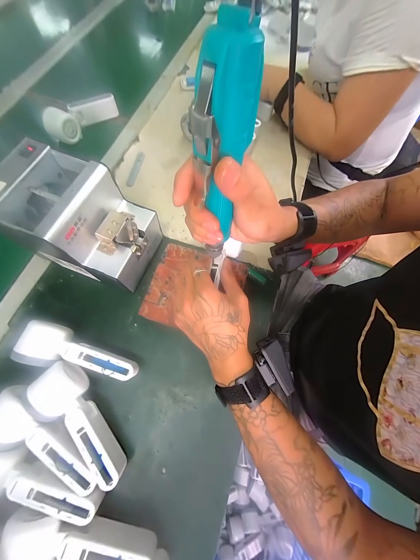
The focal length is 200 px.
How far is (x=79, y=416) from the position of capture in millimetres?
259

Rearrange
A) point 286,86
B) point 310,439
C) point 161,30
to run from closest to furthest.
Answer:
point 310,439 → point 286,86 → point 161,30

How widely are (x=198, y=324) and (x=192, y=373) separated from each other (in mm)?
119

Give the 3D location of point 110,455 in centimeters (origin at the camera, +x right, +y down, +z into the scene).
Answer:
(-12.4, 21.9, 25.1)

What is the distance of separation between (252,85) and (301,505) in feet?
1.180

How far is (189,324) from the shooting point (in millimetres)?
253

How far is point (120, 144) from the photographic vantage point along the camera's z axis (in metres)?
0.473

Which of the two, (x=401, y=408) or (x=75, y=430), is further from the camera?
(x=75, y=430)

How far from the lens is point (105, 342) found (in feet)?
1.061

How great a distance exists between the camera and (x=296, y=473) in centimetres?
21.4

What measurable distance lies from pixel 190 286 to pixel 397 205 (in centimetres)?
31.3

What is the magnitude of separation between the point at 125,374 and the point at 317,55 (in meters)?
0.720

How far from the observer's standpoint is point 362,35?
0.339 m

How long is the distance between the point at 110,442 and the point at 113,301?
0.198 meters

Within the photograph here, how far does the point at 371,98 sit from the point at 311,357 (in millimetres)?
469

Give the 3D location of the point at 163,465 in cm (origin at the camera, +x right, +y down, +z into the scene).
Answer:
(-6.4, 25.3, 27.6)

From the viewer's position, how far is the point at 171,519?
0.832ft

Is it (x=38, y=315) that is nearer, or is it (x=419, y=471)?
(x=419, y=471)

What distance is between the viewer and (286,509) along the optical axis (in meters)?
0.209

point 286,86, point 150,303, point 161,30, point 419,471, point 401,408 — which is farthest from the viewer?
point 161,30

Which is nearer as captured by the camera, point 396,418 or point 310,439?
point 396,418

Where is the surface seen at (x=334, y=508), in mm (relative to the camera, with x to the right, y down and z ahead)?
(125, 230, 203)

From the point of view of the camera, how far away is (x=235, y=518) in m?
0.672
